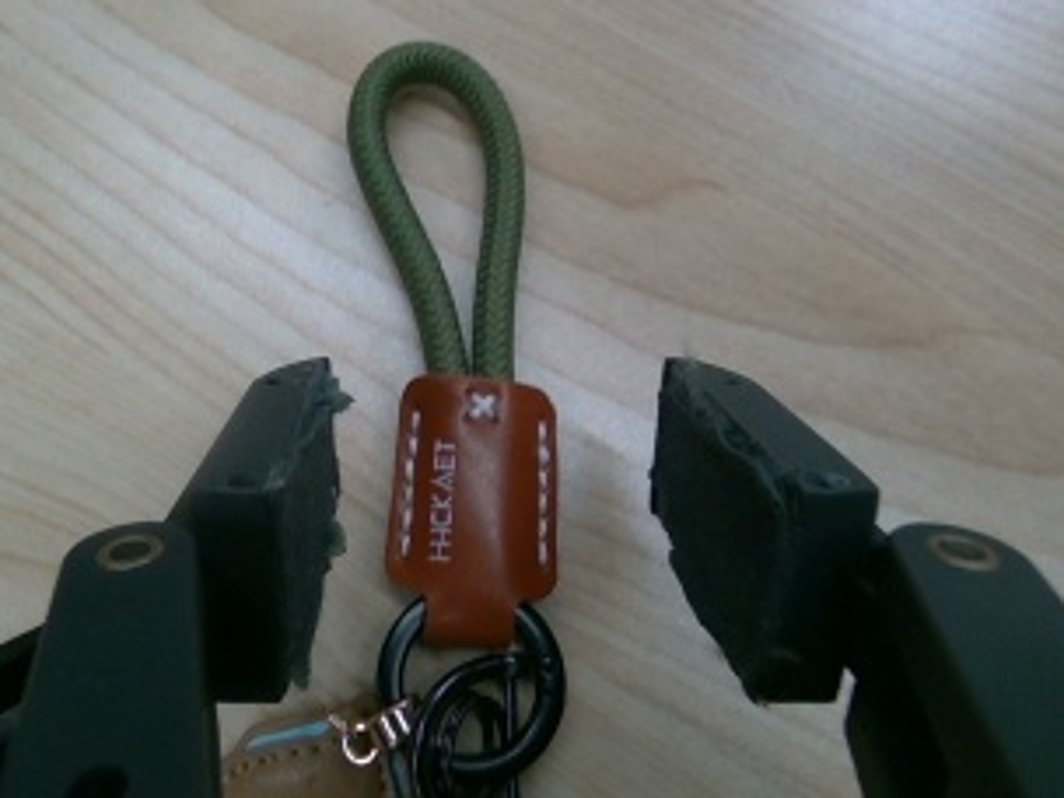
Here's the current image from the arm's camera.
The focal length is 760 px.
How much does the brown leather tag seen at [470, 530] measure along its longest side? Round it. Answer: 4 centimetres
Looking at this photo, what's the depth of the brown leather tag seen at [470, 530]? Round it. Answer: 11 centimetres
